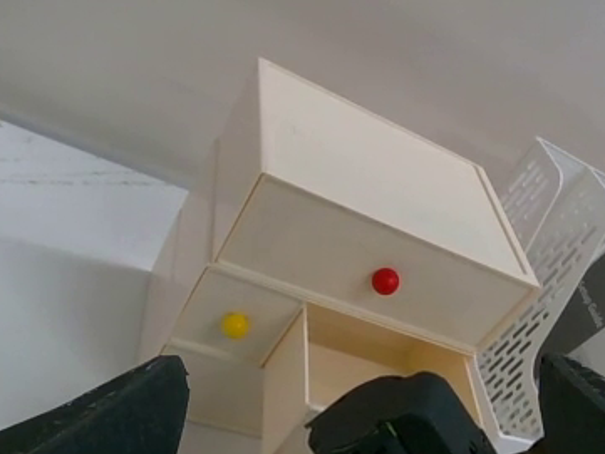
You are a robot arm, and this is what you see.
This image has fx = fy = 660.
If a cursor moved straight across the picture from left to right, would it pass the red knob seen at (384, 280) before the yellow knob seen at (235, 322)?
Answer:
No
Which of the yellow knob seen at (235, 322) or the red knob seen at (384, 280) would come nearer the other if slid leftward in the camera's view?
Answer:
The red knob
